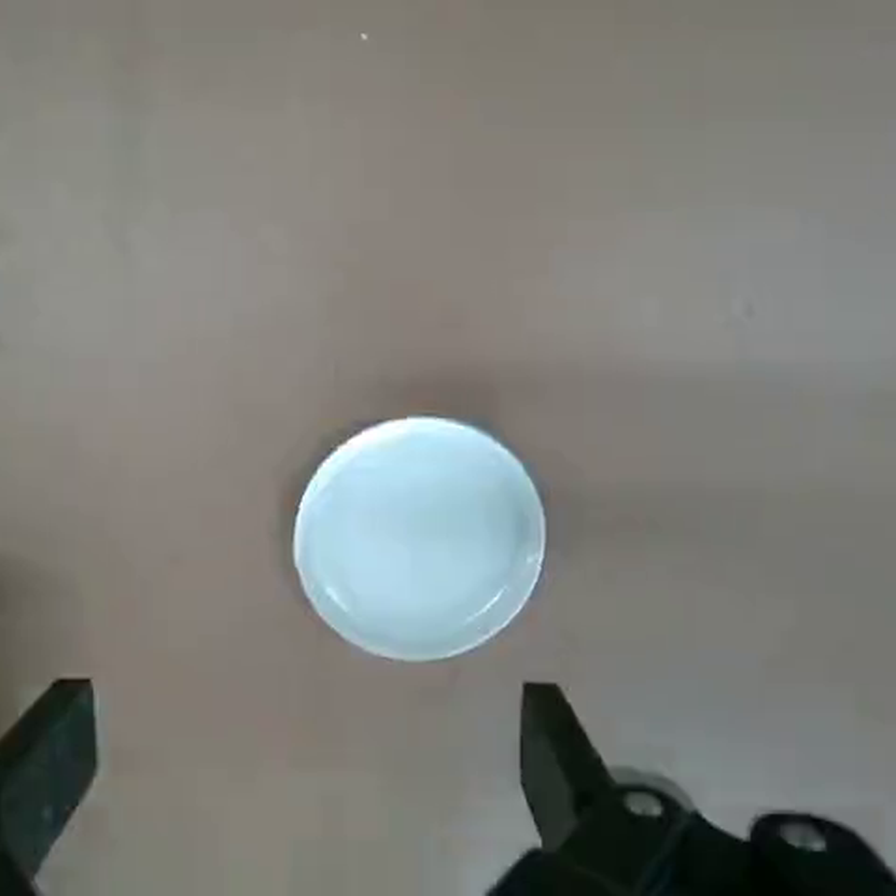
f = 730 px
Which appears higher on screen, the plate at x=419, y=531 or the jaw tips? the plate at x=419, y=531
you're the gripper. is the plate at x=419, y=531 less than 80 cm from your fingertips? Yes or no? yes
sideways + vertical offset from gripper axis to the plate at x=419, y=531 right: 5.3 cm; down: 5.3 cm
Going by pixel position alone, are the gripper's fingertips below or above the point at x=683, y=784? above
